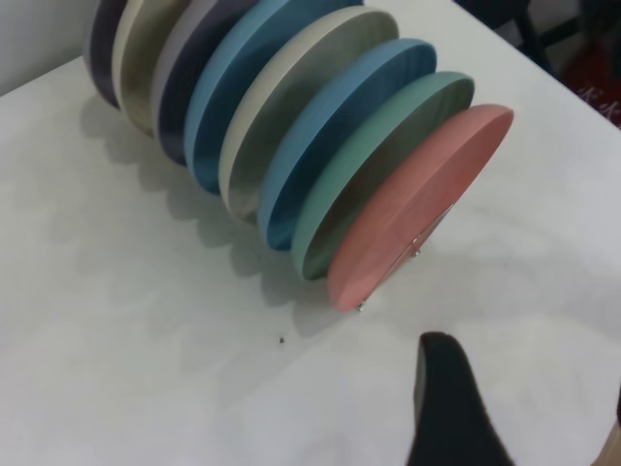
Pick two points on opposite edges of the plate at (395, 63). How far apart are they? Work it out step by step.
Physical size ≈ 16.5 cm
Edge pixels: (259, 225), (411, 38)
Size in pixels = sqrt((411 - 259)^2 + (225 - 38)^2) = 241 px
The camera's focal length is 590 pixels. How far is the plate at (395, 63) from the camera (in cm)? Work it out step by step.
Distance from the camera = focal length * physical size / size in pixels = 590 * 16.5 / 241 = 40.4 cm
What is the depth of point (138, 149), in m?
0.54
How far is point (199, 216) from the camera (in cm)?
52.2
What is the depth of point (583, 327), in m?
0.57
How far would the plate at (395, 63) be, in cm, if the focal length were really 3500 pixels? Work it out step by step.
Distance from the camera = focal length * physical size / size in pixels = 3500 * 16.5 / 241 = 239.6 cm
